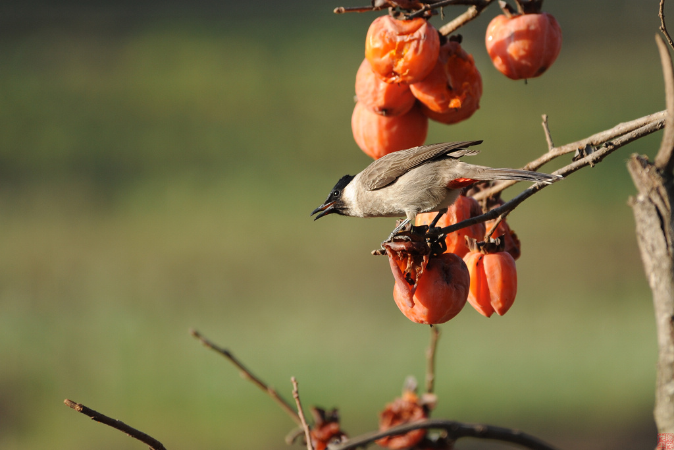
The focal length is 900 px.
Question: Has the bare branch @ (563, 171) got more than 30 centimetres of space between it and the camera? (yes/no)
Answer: Yes

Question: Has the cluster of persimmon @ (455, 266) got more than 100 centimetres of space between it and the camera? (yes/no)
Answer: No

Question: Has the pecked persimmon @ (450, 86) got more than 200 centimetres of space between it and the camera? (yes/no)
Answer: No

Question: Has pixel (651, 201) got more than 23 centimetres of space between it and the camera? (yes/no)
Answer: Yes

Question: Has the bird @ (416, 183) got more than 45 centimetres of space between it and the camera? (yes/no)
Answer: Yes

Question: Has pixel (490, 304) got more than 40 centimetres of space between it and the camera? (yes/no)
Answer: Yes

